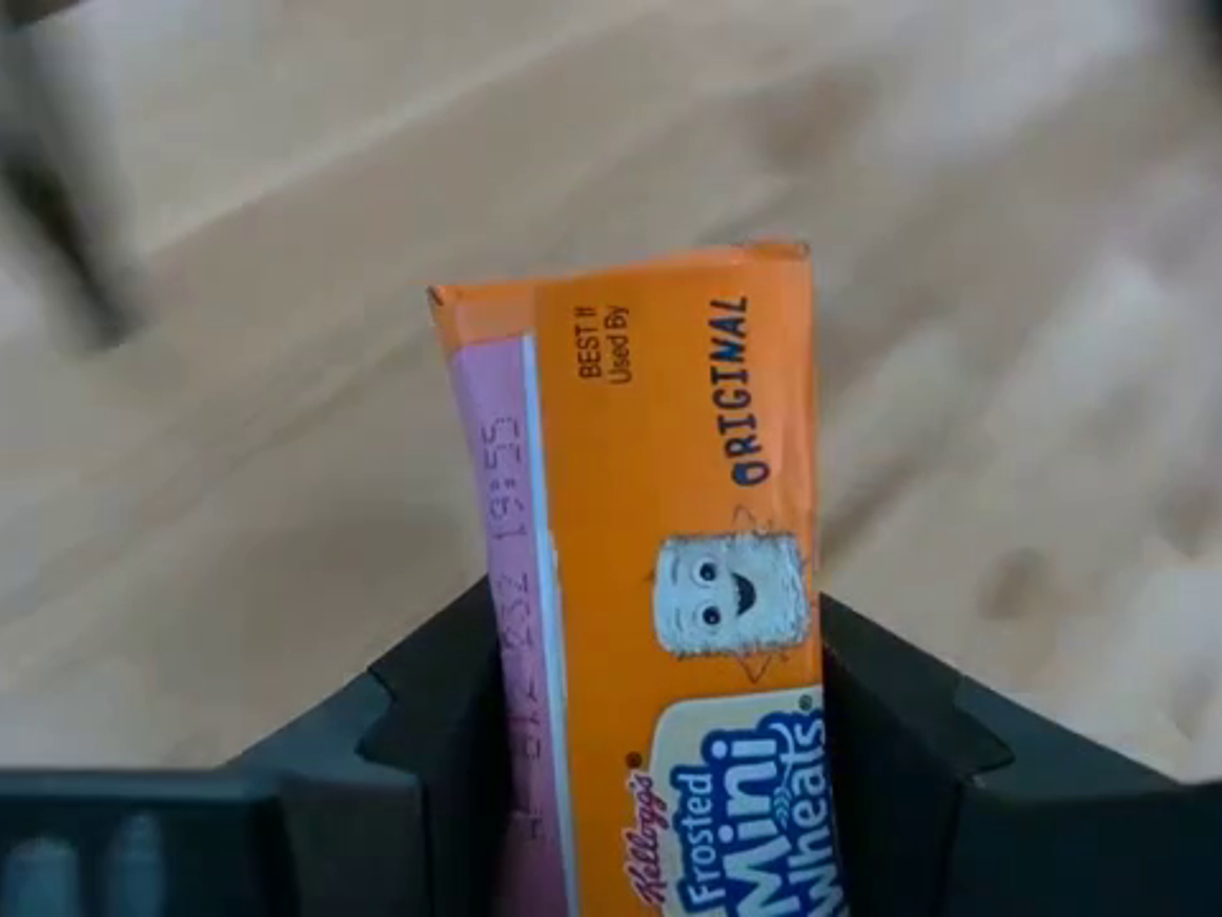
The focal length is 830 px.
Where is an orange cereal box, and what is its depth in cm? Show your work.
Pixel: (627, 368)
Edge pixels: (495, 594), (810, 577)
Size in pixels = √((810 - 495)² + (594 - 577)²) = 315 px
Physical size ≈ 2.9 cm
Distance = focal length · physical size / size in pixels = 830 · 2.9 / 315 = 7.6 cm
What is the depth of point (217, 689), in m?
0.234
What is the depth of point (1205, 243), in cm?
45.0
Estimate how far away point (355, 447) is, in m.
0.260
